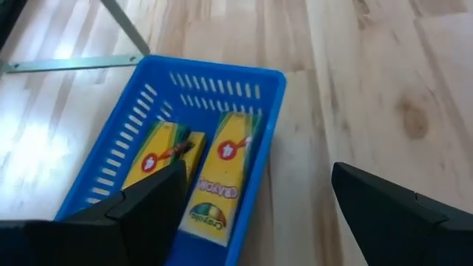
Prompt: How far are you from the blue basket at (267, 126)? Measure from the fingertips. (Unit: inches) Number only.
Response: 1.7

